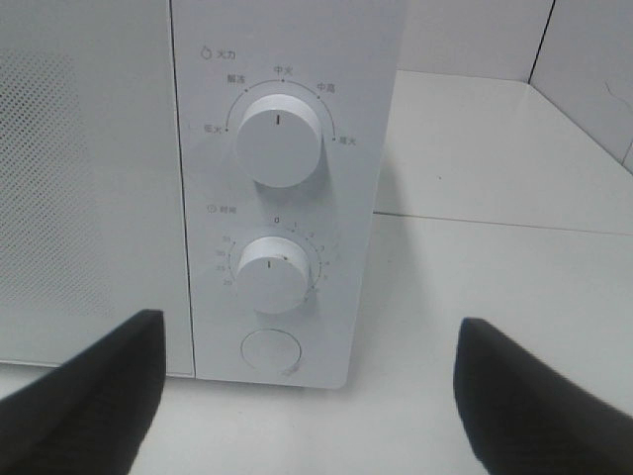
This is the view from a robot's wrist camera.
Operator: Quick one: is the round button located at x=272, y=350 under 3 in wide?
Robot: yes
Operator: How far into the scene is the round button located at x=272, y=350, counting from the camera? No need to be exact. Tell me briefly.
Robot: The depth is 11 in.
